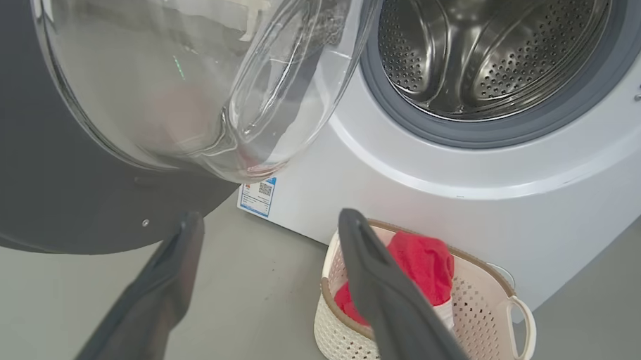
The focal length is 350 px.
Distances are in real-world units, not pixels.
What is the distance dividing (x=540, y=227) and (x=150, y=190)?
22.26 inches

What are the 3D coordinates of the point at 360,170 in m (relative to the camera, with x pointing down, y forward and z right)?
(-0.017, 0.603, 0.067)

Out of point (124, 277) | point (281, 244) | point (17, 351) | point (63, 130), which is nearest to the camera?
point (63, 130)

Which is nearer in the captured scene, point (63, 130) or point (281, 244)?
point (63, 130)

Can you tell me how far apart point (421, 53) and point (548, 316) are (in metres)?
0.61

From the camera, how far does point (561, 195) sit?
1.758 feet

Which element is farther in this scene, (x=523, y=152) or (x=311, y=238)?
(x=311, y=238)

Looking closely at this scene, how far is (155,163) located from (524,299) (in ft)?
2.20

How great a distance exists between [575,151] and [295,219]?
0.46 m

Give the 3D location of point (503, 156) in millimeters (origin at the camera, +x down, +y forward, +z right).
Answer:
(-36, 548, 270)

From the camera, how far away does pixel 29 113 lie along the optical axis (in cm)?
14.8

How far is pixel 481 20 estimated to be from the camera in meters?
0.72

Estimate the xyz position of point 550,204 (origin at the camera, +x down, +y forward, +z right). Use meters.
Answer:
(0.035, 0.548, 0.334)

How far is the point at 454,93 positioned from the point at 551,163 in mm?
327

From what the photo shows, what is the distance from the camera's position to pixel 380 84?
531 mm

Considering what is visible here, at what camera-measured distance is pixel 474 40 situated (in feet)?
2.45

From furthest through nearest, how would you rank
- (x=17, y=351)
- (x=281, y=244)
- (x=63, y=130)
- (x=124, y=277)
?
1. (x=281, y=244)
2. (x=124, y=277)
3. (x=17, y=351)
4. (x=63, y=130)

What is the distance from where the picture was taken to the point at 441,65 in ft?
2.63

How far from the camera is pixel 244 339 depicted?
53.8 cm

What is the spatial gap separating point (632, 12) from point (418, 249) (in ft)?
1.25

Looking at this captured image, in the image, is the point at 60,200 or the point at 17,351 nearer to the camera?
the point at 60,200

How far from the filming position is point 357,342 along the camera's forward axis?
0.48 metres

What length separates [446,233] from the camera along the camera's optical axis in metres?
0.63
